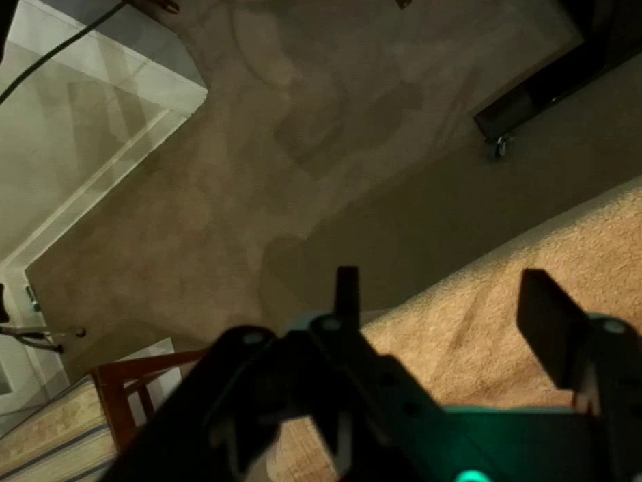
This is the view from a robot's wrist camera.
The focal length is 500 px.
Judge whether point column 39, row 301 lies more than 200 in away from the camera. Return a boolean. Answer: False
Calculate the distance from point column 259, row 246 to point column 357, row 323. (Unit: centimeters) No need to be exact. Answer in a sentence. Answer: From point column 259, row 246 to point column 357, row 323 it is 133 cm.
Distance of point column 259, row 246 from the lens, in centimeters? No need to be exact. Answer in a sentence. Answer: In camera coordinates, point column 259, row 246 has a depth of 144 cm.
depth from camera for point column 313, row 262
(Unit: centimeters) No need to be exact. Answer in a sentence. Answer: From where the picture was taken, point column 313, row 262 is about 136 cm away.
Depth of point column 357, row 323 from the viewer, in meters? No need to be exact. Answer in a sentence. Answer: The camera is separated from point column 357, row 323 by 0.13 m.
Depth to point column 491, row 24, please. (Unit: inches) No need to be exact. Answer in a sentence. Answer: The camera is separated from point column 491, row 24 by 47 in.
